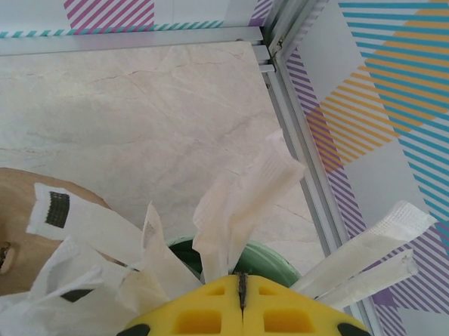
<question>How far are the pincers' tips from the white paper stick at (404, 223)? Measure in centimetres.</question>
<answer>5.8 cm</answer>
